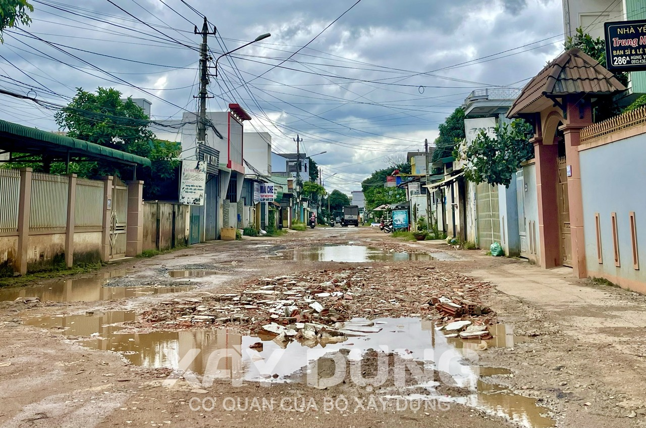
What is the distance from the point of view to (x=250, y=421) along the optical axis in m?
3.43

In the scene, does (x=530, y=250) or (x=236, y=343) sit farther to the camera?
(x=530, y=250)

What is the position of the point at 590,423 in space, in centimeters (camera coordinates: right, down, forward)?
(197, 154, 341)

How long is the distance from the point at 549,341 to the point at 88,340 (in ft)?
18.7

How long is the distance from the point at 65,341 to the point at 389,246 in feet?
61.2

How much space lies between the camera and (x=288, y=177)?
7225 centimetres

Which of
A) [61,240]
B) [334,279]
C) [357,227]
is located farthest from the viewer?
[357,227]

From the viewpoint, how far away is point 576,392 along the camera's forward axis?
13.1 ft

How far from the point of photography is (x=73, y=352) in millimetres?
5273

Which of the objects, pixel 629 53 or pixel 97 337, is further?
pixel 629 53

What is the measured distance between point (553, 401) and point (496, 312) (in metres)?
3.47

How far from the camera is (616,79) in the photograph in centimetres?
1019

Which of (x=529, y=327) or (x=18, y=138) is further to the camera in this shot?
(x=18, y=138)

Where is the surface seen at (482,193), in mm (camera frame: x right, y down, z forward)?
(6600, -855, 19062)

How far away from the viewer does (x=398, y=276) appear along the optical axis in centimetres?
1153

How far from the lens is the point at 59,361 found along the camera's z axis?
16.1 ft

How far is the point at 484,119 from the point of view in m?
27.7

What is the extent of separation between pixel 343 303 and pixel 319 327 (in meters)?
1.73

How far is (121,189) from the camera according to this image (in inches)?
666

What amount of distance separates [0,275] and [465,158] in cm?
1496

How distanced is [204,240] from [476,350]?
78.2 ft

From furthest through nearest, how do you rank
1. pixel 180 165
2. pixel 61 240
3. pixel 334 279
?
1. pixel 180 165
2. pixel 61 240
3. pixel 334 279

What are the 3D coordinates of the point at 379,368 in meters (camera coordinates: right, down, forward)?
(0.57, 1.55, 4.66)
